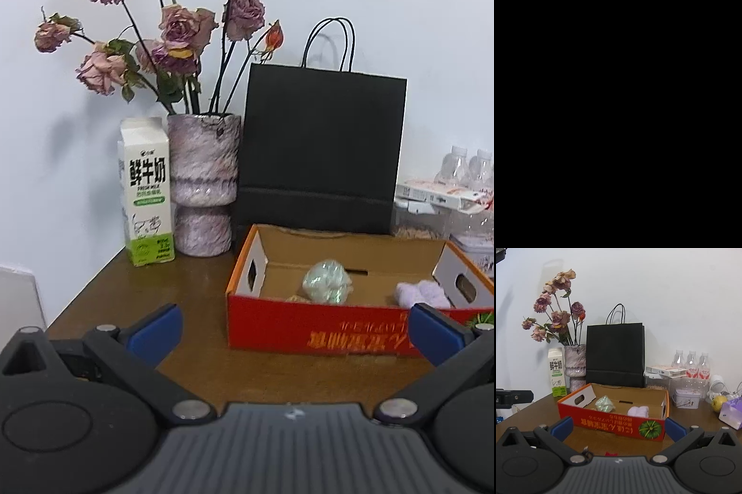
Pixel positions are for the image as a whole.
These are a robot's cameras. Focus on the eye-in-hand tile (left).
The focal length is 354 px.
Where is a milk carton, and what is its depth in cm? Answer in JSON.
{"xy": [146, 193], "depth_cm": 50.9}
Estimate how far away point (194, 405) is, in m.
0.060
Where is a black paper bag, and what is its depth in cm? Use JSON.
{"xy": [321, 150], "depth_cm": 54.8}
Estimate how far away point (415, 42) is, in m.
0.597
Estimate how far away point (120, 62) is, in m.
0.405
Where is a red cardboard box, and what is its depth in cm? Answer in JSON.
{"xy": [364, 328], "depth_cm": 35.4}
